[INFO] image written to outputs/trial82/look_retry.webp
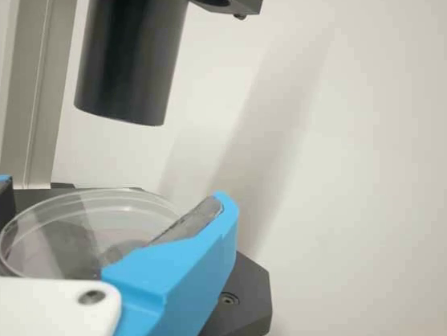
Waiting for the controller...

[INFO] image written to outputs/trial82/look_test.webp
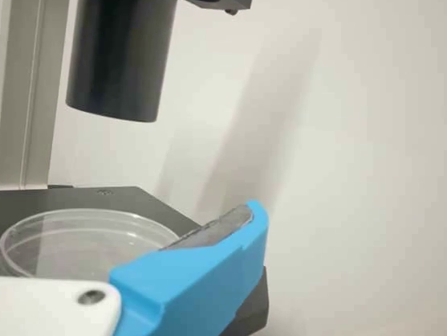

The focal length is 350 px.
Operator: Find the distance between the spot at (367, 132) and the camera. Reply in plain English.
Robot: About 300 mm from the camera.
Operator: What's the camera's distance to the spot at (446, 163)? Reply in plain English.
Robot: Somewhere near 275 mm.
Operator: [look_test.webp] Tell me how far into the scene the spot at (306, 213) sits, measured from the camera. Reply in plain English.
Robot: Maybe 341 mm.
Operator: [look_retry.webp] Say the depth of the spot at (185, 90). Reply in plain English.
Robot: I'd estimate 432 mm.
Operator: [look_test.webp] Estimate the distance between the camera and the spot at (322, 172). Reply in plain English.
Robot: About 327 mm.
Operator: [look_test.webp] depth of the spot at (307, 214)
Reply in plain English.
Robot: The spot at (307, 214) sits about 341 mm away.
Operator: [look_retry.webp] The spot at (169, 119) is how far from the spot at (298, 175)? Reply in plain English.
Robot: The distance is about 189 mm.
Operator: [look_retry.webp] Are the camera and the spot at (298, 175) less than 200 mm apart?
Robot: no
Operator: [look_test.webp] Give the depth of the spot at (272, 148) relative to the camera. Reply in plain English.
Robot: Approximately 357 mm.
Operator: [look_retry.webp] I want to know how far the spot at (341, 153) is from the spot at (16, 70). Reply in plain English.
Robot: The distance is about 277 mm.
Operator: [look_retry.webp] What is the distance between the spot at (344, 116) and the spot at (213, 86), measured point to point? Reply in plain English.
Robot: They're about 156 mm apart.
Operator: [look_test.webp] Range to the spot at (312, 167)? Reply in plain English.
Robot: 332 mm or so.
